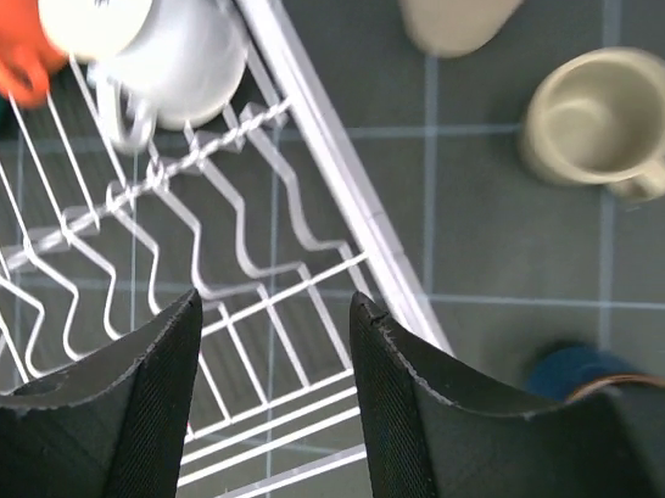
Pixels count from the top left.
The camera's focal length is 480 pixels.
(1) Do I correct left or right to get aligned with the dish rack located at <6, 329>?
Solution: left
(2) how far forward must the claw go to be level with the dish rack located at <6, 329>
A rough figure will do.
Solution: 0.11 metres
